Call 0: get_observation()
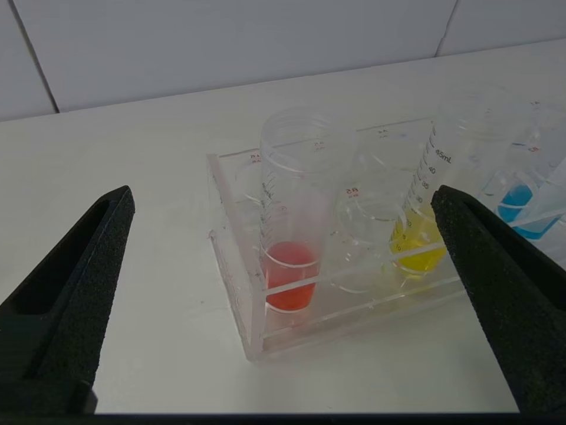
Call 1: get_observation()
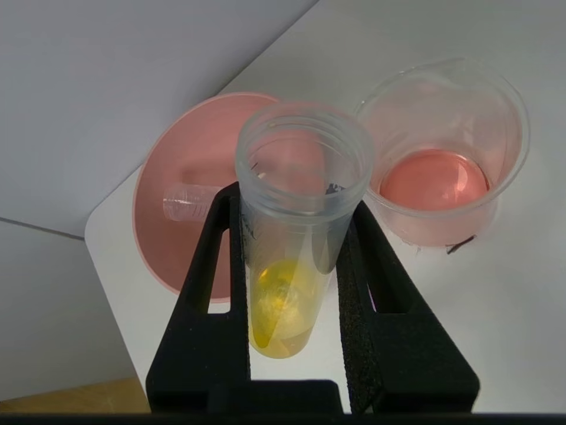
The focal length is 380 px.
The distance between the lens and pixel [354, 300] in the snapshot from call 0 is 8.9 inches.
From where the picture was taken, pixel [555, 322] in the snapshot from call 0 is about 2.9 inches away.
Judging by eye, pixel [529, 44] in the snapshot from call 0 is 18.6 inches from the camera.
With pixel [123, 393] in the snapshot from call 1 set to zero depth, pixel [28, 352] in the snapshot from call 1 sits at -25.5 inches.
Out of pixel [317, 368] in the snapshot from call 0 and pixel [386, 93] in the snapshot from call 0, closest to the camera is pixel [317, 368] in the snapshot from call 0.
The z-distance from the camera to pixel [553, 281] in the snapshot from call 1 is 9.8 inches.
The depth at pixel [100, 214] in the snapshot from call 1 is 15.4 inches.
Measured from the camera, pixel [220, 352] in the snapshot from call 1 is 2.8 inches away.
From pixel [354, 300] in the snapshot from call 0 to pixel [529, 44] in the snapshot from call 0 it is 17.0 inches.
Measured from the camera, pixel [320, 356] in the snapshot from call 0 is 8.1 inches away.
